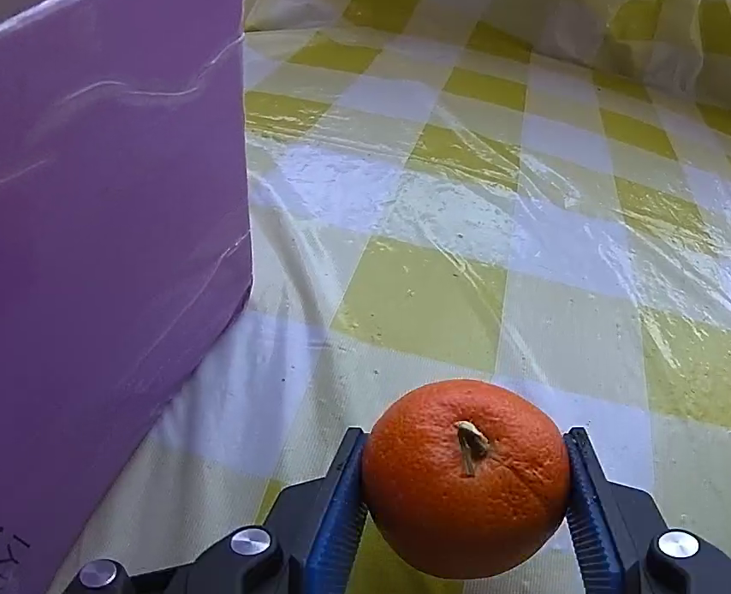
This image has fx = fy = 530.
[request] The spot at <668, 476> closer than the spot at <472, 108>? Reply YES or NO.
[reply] YES
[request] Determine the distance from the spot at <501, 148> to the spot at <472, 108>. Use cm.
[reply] 5.4 cm
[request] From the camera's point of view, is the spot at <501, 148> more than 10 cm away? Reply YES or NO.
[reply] YES
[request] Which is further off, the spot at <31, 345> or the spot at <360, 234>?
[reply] the spot at <360, 234>
